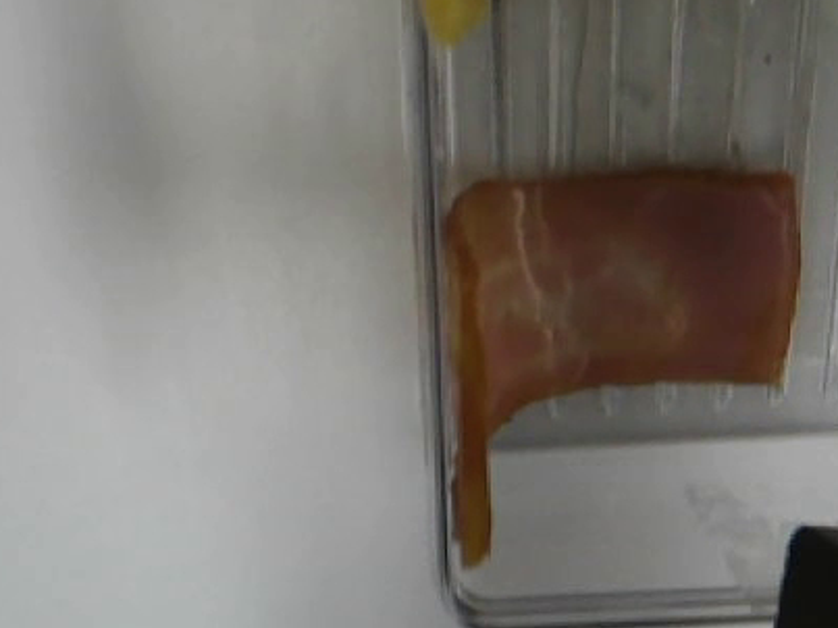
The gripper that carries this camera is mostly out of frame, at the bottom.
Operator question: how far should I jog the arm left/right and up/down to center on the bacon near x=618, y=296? Right: 2.0 inches and up: 0.4 inches
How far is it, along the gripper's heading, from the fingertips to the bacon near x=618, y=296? 3.4 inches
